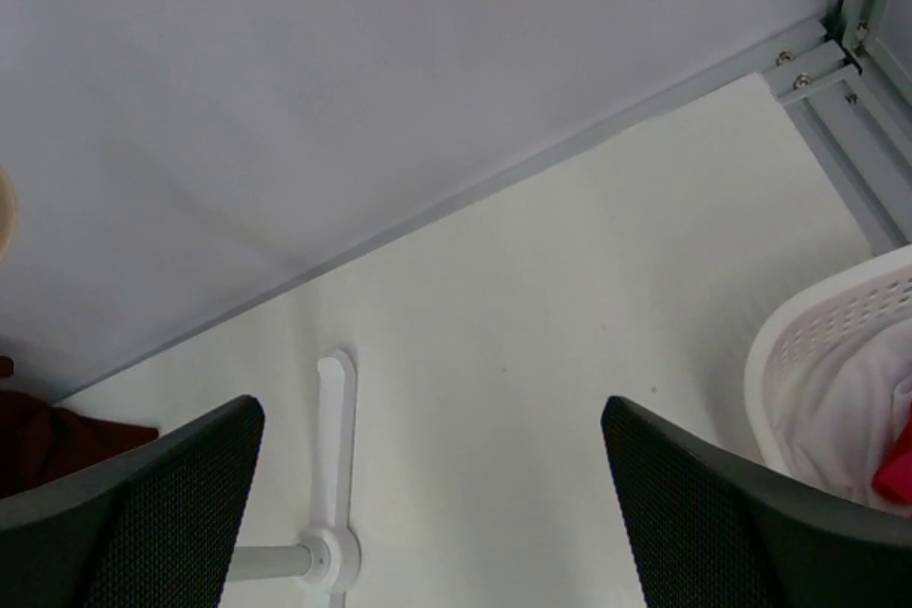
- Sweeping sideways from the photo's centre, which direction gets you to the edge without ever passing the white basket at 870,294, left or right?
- left
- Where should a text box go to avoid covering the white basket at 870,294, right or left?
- left
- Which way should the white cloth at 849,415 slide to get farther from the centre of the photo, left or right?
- right
